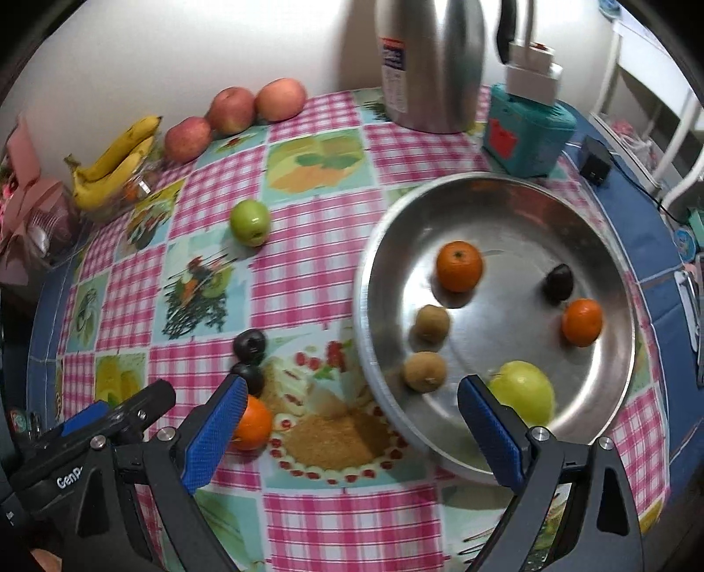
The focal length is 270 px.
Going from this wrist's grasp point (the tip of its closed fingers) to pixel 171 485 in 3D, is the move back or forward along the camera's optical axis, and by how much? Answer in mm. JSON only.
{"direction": "back", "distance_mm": 83}

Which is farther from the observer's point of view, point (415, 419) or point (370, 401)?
point (370, 401)

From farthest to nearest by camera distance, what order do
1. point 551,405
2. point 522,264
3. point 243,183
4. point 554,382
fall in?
1. point 243,183
2. point 522,264
3. point 554,382
4. point 551,405

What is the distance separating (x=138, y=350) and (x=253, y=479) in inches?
7.00

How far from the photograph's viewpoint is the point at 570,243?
0.178 meters

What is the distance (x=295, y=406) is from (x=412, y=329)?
9.8 cm

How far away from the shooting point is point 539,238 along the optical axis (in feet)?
0.634

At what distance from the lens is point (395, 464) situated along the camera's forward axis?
154 mm

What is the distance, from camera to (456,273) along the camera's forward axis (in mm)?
170

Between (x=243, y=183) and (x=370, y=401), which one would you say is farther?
(x=243, y=183)

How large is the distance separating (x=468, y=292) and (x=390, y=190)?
12.0 cm

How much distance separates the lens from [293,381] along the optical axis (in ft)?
0.606

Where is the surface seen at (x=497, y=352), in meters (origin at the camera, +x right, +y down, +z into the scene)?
(0.105, 0.036, 0.171)

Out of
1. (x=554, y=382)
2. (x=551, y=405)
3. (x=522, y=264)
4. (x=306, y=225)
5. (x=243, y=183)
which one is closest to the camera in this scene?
(x=551, y=405)

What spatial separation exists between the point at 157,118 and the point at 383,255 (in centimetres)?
41.9

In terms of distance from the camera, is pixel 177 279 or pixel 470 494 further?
pixel 177 279

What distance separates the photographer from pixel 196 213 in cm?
26.5

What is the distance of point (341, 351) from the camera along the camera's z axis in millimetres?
188

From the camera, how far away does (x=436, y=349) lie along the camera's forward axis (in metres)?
0.179

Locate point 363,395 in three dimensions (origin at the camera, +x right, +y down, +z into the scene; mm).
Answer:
(9, 62, 175)

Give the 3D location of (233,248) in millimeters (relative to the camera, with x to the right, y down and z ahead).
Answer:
(-112, -52, 237)

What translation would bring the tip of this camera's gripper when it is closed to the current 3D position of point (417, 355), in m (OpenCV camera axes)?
(0.040, -0.004, 0.032)

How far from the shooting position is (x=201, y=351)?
20.3 cm

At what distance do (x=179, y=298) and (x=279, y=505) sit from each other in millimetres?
205

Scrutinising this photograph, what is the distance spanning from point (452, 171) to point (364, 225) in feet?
0.371

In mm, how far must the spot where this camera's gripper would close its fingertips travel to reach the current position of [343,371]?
55

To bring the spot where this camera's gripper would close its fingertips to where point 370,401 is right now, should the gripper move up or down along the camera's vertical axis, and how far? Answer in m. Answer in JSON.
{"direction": "down", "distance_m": 0.030}
